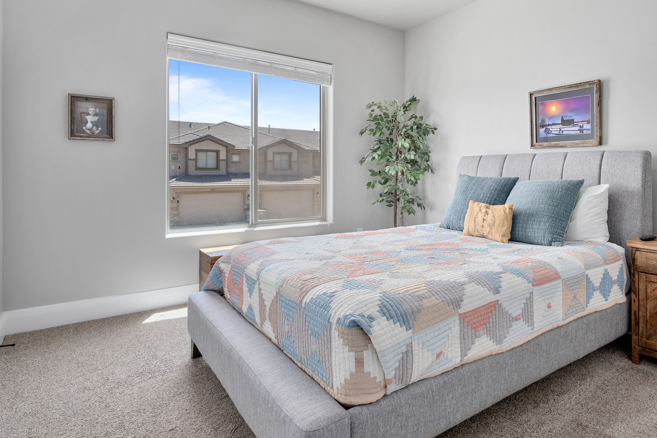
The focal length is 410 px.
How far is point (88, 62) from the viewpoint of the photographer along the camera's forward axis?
333cm

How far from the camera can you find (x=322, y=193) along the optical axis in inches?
179

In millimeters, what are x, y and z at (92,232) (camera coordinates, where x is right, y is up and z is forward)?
(-1751, -71, 3490)

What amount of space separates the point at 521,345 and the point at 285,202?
298cm

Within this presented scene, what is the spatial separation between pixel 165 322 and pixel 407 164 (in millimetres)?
2583

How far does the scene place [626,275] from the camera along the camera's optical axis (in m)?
2.31

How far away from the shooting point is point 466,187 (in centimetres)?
317

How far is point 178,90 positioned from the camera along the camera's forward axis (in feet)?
12.3

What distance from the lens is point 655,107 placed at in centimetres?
239

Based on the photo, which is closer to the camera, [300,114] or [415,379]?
[415,379]

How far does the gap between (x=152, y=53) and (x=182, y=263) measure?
178 cm

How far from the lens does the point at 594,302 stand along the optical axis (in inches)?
82.4

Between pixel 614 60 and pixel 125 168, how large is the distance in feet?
12.7

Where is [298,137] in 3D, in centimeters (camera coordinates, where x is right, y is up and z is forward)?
(-28, 88, 437)

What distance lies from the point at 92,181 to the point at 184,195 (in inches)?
26.9

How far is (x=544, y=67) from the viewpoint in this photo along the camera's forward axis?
3077 millimetres

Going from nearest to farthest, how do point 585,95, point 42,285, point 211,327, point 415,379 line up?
point 415,379, point 211,327, point 585,95, point 42,285

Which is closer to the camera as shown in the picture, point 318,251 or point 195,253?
point 318,251

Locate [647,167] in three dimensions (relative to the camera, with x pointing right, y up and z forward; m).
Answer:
(2.12, 0.33, 2.37)

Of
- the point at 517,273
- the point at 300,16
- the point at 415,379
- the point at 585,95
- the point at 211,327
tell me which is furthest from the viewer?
the point at 300,16

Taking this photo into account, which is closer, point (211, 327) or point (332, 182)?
point (211, 327)

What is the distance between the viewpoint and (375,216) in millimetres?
4725

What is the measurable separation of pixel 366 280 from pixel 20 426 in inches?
66.2
